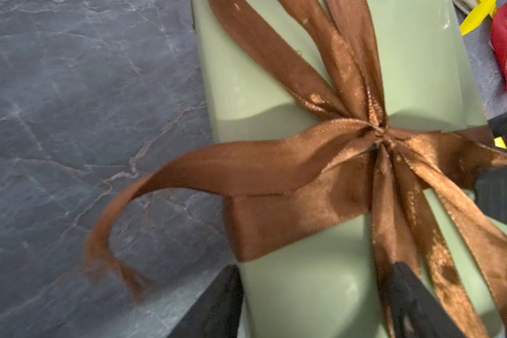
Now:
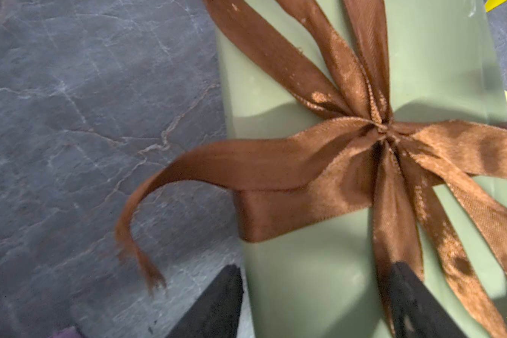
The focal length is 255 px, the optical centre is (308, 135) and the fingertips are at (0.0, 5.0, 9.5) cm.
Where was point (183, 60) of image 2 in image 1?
[156, 81]
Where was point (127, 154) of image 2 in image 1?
[89, 183]
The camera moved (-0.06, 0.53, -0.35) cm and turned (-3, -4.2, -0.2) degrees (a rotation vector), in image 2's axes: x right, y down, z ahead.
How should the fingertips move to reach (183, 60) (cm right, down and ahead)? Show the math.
Match in image 1: (156, 81)
Lens distortion: small
Without the rotation = (156, 81) rotated by (3, 4.2, 0.2) degrees = (179, 69)
Parallax in y = 69 − 60 = 9 px, too small to triangulate
Depth by eye ≈ 14.6 cm
Right of the camera ≈ -7.2 cm
Down from the camera ≈ -4.0 cm
Offset = (right, down, depth) − fingertips = (-7.2, -4.0, 14.6) − (0.0, 5.0, 9.5) = (-7.2, -9.0, 5.1) cm
Between the fingers? no
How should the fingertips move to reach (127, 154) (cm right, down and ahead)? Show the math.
Match in image 1: (89, 183)
Lens distortion: small
Without the rotation = (89, 183) rotated by (3, 4.2, 0.2) degrees = (121, 166)
Parallax in y = 166 − 154 = 12 px
Pixels from centre = 166 − 135 = 31 px
Depth = (focal length × move down − pixels from centre × move ahead) / parallax = (255 × 0.53 − 31 × (-0.35)) / 12 = (135.15 − (-10.85)) / 12 = 146 / 12 = 12.2 cm
Right of the camera = (x − centre x) × depth / focal length = (127 − 308) × 12.2 / 255 = -8.7 cm
Down from the camera = (y − centre y) × depth / focal length = (154 − 135) × 12.2 / 255 = 0.9 cm
Offset = (right, down, depth) − fingertips = (-8.7, 0.9, 12.2) − (0.0, 5.0, 9.5) = (-8.7, -4.1, 2.7) cm
Between the fingers? no
